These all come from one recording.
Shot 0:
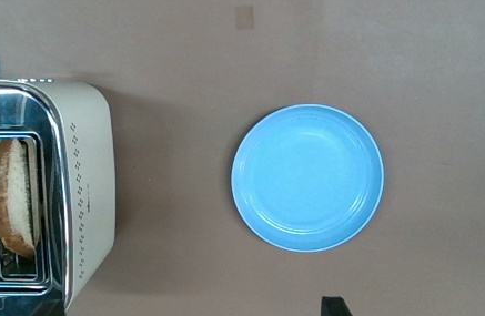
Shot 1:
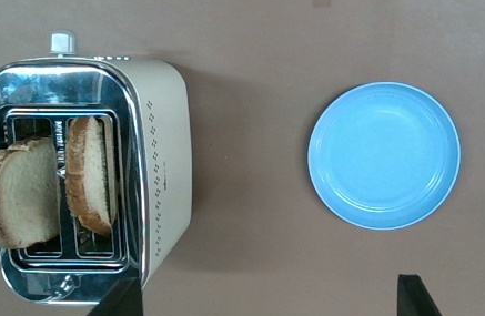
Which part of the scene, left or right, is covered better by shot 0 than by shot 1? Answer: right
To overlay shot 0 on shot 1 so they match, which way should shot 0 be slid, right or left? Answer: right
